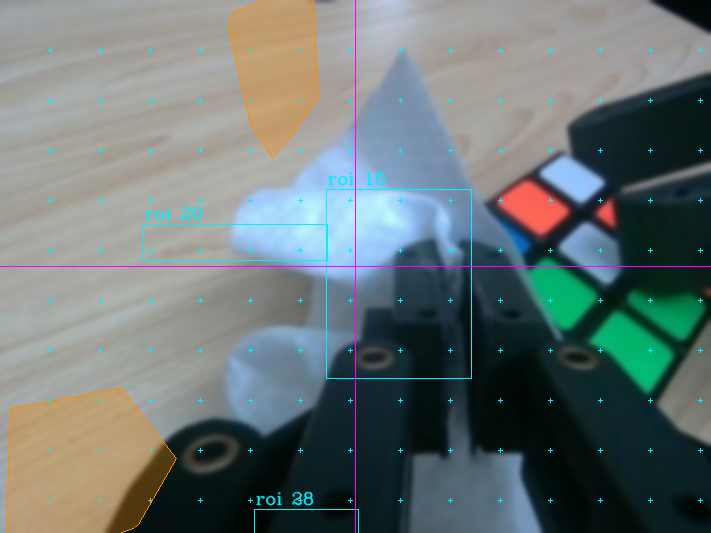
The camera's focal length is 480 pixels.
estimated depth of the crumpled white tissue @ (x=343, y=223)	9 cm
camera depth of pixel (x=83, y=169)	19 cm
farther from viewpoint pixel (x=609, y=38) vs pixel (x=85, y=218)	Pixel (x=609, y=38)
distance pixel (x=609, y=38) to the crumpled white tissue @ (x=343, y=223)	32 cm
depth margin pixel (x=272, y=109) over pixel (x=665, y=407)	8 cm
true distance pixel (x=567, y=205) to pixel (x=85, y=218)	16 cm
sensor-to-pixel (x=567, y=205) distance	12 cm
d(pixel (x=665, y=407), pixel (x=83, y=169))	22 cm
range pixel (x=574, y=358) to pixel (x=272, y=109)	19 cm
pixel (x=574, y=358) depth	7 cm
